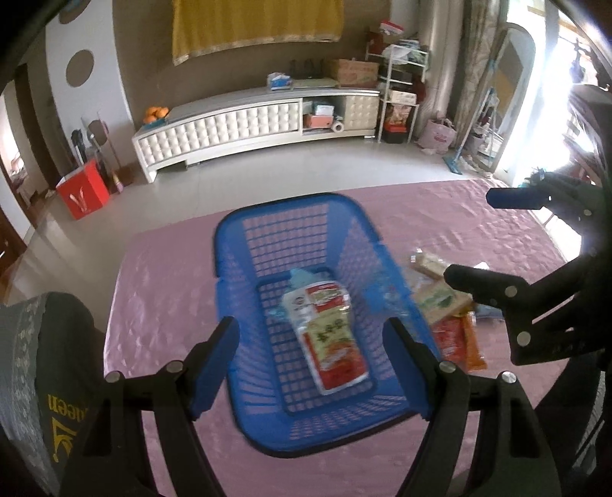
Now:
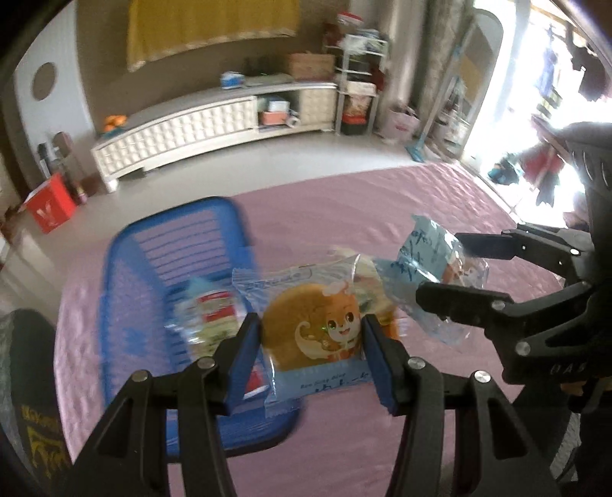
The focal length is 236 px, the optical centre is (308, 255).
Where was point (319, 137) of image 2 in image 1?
[360, 143]
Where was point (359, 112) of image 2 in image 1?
[400, 120]
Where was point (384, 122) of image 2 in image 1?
[423, 132]
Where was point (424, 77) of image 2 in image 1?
[461, 89]
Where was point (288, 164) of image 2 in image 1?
[334, 168]
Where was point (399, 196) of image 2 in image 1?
[458, 207]
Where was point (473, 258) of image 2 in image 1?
moved
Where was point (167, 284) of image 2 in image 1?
[259, 275]
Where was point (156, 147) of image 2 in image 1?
[200, 141]
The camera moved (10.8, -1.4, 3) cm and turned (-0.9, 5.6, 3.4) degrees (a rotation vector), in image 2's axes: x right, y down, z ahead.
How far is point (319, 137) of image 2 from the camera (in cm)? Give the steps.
Same point in image 1: (360, 143)
Lens distortion: too large to triangulate
Depth by eye ≈ 151.5 cm
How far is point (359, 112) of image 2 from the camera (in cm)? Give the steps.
Same point in image 1: (400, 120)
Lens distortion: too large to triangulate
Depth by eye ≈ 144.0 cm
